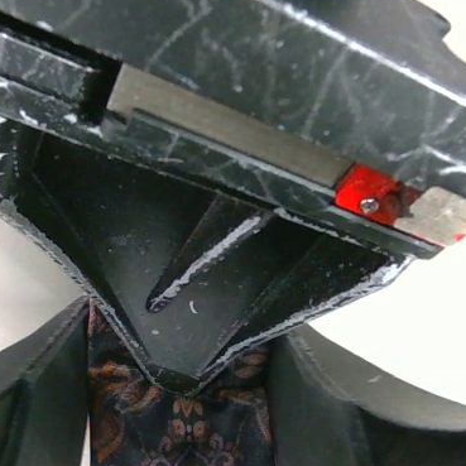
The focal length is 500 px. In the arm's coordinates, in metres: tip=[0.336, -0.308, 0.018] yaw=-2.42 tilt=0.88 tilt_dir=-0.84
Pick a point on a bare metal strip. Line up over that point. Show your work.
Bare metal strip: at (231, 131)
Going straight down, the gripper lands at: (177, 309)
Gap right in the image ≈ 0.009 m
Gap up in the image ≈ 0.031 m
Image right, in the arm's axes = (cos(yaw), sin(yaw)) = (cos(-2.42), sin(-2.42)) = (-0.751, -0.661)
Image up, in the arm's axes = (-sin(yaw), cos(yaw)) = (0.661, -0.751)
Move = gap right * image right + gap up * image up = 0.009 * (-0.751, -0.661) + 0.031 * (0.661, -0.751) = (0.014, -0.029) m
Target = tip + move = (0.336, -0.308) + (0.014, -0.029) = (0.350, -0.337) m
Length of the move = sqrt(0.014^2 + (-0.029)^2) = 0.032 m
Lined up before the move (within 0.02 m)? 0.032 >= 0.02, so no
